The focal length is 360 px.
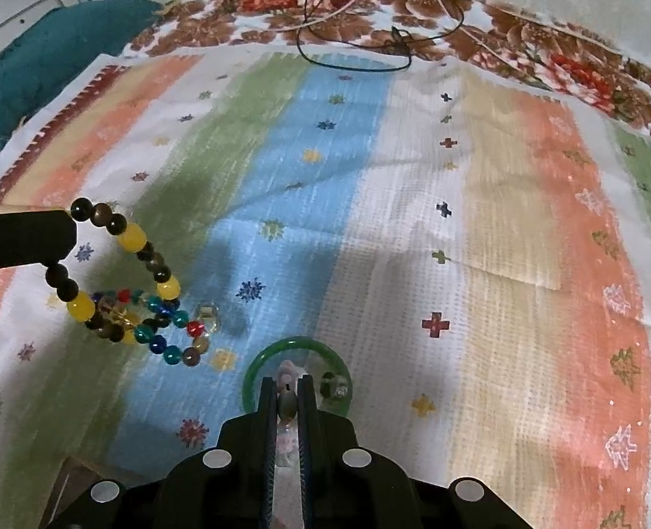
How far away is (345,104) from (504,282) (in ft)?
0.959

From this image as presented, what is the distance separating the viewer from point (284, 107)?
426 millimetres

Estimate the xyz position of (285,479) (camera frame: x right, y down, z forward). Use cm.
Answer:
(-2.3, 13.1, 19.2)

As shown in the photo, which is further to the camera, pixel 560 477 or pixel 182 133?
pixel 182 133

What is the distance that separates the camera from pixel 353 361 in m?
0.236

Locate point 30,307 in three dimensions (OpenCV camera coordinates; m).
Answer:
(-0.287, 0.034, 0.264)

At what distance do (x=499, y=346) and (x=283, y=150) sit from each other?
0.284 m

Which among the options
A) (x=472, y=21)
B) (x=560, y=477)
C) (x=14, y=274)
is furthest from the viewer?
(x=472, y=21)

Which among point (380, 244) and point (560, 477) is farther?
point (380, 244)

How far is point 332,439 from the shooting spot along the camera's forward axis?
8.6cm

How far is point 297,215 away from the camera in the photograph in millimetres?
313

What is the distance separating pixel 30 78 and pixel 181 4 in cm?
43.3

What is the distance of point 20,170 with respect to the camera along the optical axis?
0.418 meters

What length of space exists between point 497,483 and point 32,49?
3.382 ft

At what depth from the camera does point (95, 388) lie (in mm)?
220

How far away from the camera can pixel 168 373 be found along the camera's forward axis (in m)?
0.233

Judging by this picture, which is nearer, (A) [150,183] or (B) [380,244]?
(B) [380,244]

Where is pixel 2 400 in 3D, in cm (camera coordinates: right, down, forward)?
(-28.1, 11.1, 20.2)

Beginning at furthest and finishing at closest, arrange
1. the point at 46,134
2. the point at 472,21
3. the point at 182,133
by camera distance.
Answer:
1. the point at 472,21
2. the point at 46,134
3. the point at 182,133

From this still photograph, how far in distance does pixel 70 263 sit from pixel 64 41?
0.646 metres

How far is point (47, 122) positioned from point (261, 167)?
51.0cm

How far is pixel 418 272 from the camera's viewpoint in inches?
10.78

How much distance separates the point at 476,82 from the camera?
1.541ft
